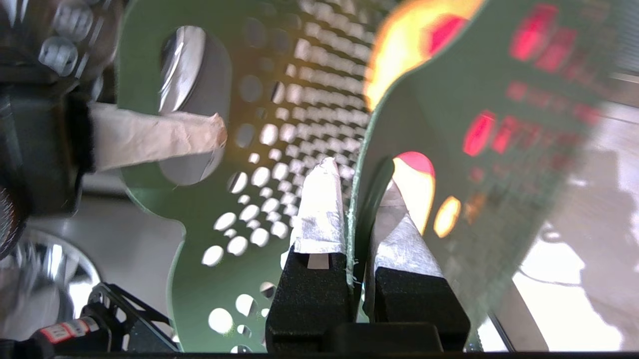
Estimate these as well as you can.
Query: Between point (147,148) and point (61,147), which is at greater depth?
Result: point (147,148)
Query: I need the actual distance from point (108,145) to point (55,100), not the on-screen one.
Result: about 1.5 inches
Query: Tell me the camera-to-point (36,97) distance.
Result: about 4.6 inches
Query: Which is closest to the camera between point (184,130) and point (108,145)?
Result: point (108,145)
